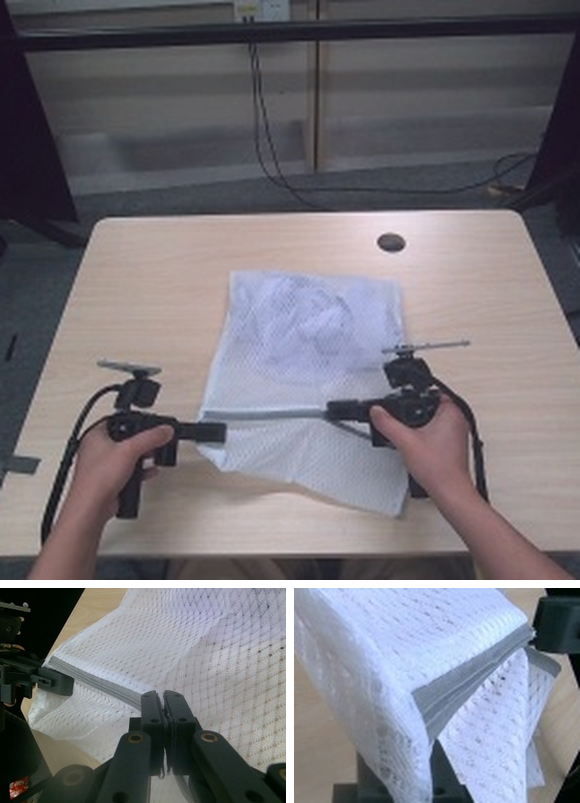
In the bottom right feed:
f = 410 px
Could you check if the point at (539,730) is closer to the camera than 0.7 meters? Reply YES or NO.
YES
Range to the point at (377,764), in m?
0.089 meters
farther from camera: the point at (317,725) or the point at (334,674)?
the point at (317,725)
